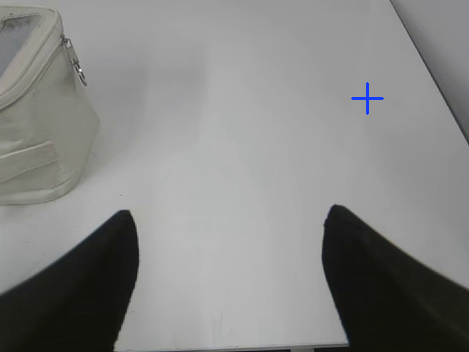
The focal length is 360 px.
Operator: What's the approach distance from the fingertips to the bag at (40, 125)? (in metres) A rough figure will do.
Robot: About 0.19 m.
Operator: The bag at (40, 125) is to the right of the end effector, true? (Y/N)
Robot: N.
